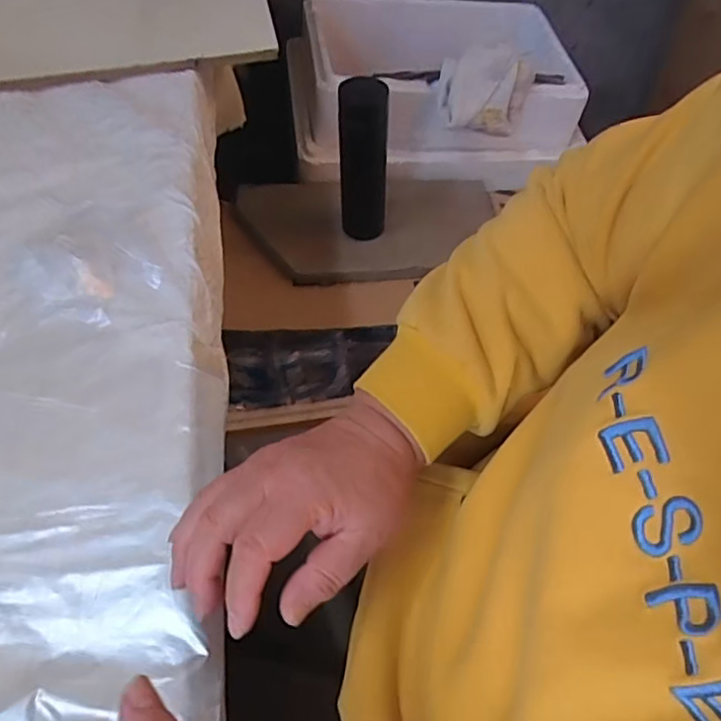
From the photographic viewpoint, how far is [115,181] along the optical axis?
57.4 centimetres

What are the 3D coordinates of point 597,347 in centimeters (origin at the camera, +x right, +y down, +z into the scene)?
(13.0, -0.7, 32.0)

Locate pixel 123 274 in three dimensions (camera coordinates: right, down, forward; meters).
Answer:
(-0.195, -0.071, 0.508)

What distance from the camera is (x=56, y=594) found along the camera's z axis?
0.38 metres

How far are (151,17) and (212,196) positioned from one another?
33.4 cm

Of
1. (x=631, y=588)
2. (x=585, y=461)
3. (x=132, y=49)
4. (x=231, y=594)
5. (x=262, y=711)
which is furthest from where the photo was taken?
(x=132, y=49)

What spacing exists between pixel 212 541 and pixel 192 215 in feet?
1.10

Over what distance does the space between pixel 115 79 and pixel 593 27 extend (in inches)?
34.74

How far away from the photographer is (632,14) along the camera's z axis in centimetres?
109.2

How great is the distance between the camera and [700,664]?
0.578 ft

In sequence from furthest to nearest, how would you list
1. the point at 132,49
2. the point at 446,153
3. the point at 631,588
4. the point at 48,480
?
the point at 446,153
the point at 132,49
the point at 48,480
the point at 631,588

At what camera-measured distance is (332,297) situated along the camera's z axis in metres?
0.82

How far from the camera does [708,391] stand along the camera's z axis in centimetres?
20.0

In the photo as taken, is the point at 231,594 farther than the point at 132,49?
No

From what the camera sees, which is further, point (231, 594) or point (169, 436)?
point (169, 436)

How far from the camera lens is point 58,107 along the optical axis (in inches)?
24.48

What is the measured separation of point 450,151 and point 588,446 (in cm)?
80.1

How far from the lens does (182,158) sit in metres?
0.59

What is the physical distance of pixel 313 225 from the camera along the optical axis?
88.0 centimetres

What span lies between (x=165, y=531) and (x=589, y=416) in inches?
11.30

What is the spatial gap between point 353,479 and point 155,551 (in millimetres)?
159

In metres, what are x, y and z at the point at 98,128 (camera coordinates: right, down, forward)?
(-0.254, -0.227, 0.604)
